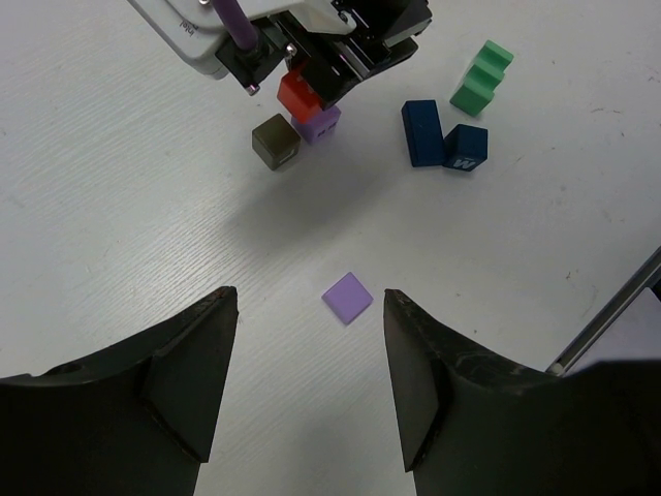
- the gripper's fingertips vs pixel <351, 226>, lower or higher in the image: lower
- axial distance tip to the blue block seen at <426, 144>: 22.3cm
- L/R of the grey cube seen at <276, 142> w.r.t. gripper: left
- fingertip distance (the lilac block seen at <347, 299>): 17.9cm
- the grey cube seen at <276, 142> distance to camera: 32.5cm
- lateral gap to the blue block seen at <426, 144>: right by 9.6cm
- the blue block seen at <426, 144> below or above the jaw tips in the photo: above
